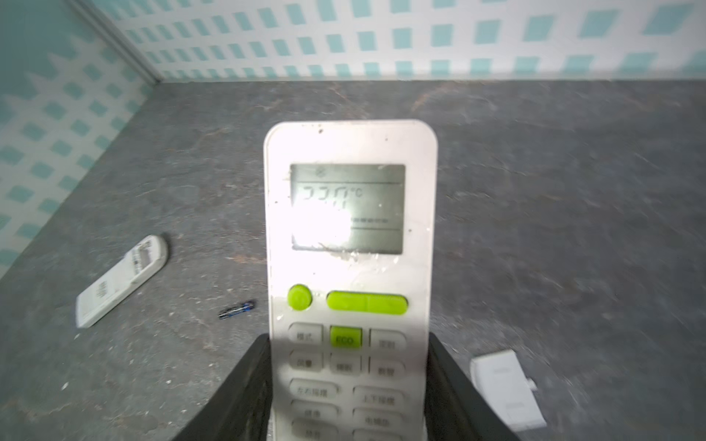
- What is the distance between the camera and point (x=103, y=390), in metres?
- 0.311 metres
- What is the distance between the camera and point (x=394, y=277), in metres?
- 0.080 metres
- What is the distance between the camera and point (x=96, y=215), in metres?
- 0.481 metres
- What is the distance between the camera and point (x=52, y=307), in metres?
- 0.403 metres
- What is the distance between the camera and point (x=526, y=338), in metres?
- 0.219 metres
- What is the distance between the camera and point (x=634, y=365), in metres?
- 0.194 metres
